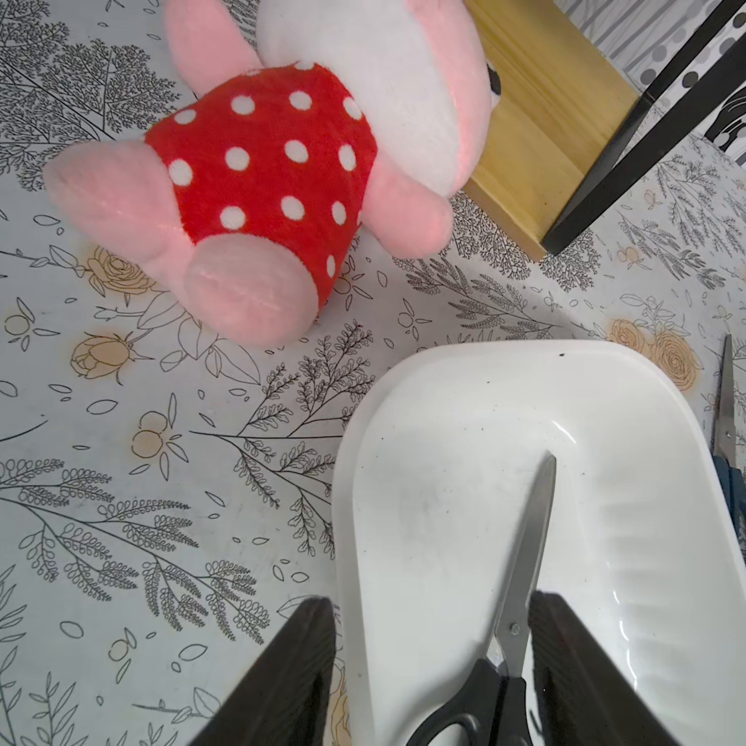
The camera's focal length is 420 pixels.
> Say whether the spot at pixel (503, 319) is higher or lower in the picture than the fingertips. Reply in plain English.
The spot at pixel (503, 319) is higher in the picture.
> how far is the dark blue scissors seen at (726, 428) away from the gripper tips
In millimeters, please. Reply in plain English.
From the fingertips, the distance to the dark blue scissors seen at (726, 428) comes to 269 mm.
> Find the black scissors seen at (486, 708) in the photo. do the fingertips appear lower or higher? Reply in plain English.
In the photo, the fingertips appear higher than the black scissors seen at (486, 708).
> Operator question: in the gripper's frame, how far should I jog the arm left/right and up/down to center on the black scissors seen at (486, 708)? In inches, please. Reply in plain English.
To line the gripper up with the black scissors seen at (486, 708) in its own frame, it should move 1.0 in to the right and 4.2 in down.
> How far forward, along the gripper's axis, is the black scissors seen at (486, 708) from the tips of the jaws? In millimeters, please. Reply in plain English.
The approach depth from the fingertips to the black scissors seen at (486, 708) is about 35 mm.
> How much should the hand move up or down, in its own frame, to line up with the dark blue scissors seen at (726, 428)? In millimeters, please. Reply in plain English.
In gripper coordinates, the vertical correction needed to align with the dark blue scissors seen at (726, 428) is 66 mm down.
